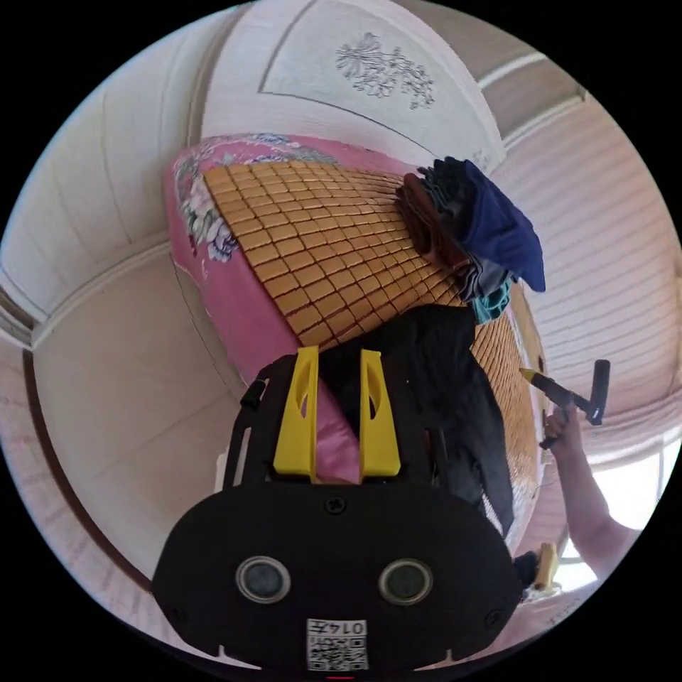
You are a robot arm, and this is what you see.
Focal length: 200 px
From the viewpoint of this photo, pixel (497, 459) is 49.4 centimetres away.
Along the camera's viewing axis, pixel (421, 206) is 50.0 centimetres out.
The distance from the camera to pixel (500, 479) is 51.1 centimetres.
